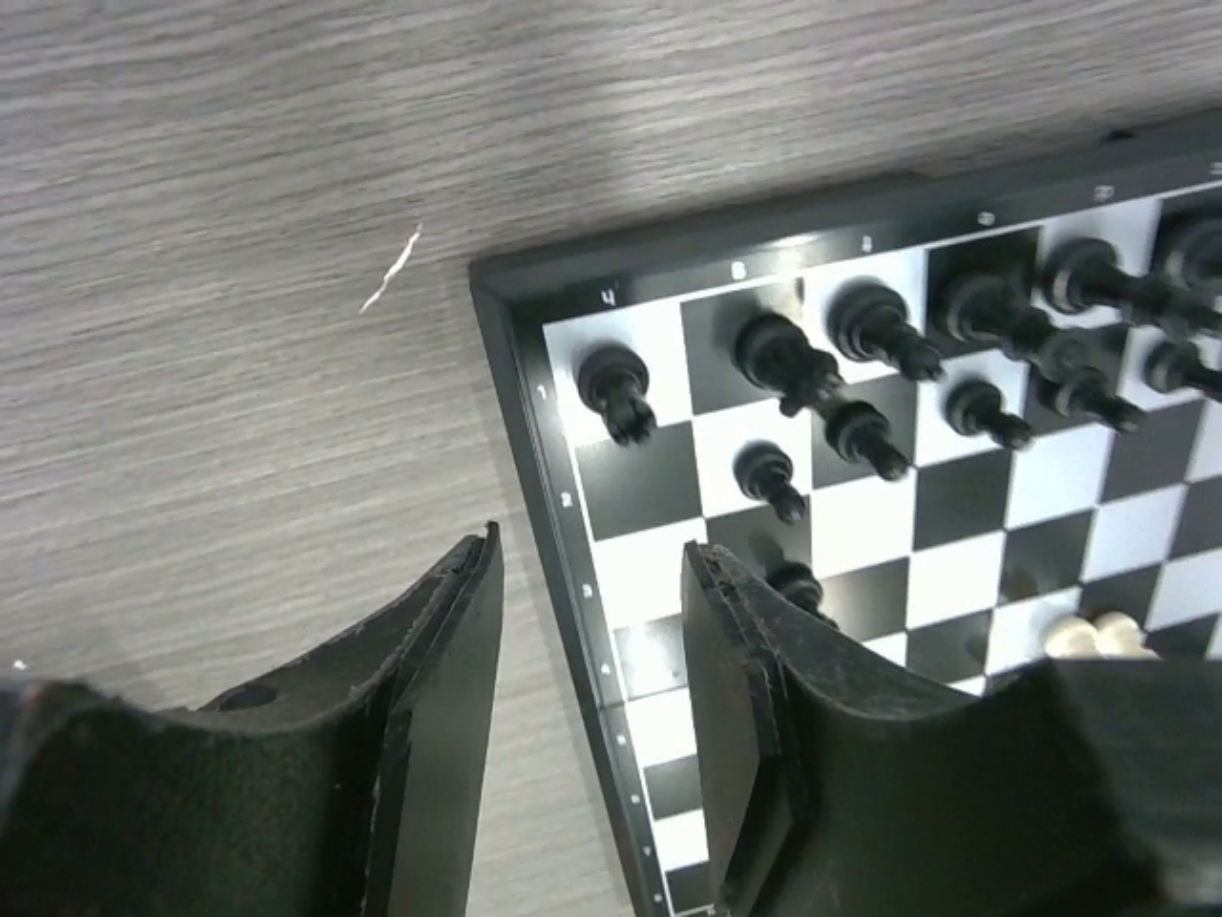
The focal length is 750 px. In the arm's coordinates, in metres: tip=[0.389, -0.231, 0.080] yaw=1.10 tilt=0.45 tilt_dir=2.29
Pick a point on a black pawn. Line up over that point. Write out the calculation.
Black pawn: pixel (613, 377)
Spot straight below the gripper: (563, 451)
Offset right in the image ≈ 0.011 m
Offset up in the image ≈ 0.024 m
Image right, in the arm's axes = (cos(yaw), sin(yaw)) = (cos(1.10), sin(1.10)) = (0.454, 0.891)
Image up, in the arm's axes = (-sin(yaw), cos(yaw)) = (-0.891, 0.454)
Move = offset right × image right + offset up × image up = 0.011 × (0.454, 0.891) + 0.024 × (-0.891, 0.454) = (-0.016, 0.021) m
New position = tip + move = (0.389, -0.231) + (-0.016, 0.021) = (0.373, -0.210) m
Distance to move = √((-0.016)² + 0.021²) = 0.026 m
Already lined up (within 0.02 m)? 0.026 ≥ 0.02, so no
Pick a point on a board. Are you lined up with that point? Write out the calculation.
Board: pixel (948, 564)
Spot straight below the gripper: (563, 451)
Offset right in the image ≈ 0.121 m
Offset up in the image ≈ -0.050 m
Image right, in the arm's axes = (cos(yaw), sin(yaw)) = (cos(1.10), sin(1.10)) = (0.454, 0.891)
Image up, in the arm's axes = (-sin(yaw), cos(yaw)) = (-0.891, 0.454)
Move = offset right × image right + offset up × image up = 0.121 × (0.454, 0.891) + (-0.050) × (-0.891, 0.454) = (0.099, 0.085) m
New position = tip + move = (0.389, -0.231) + (0.099, 0.085) = (0.488, -0.146) m
Distance to move = √(0.099² + 0.085²) = 0.130 m
Lined up (within 0.02 m)? 0.130 ≥ 0.02, so no
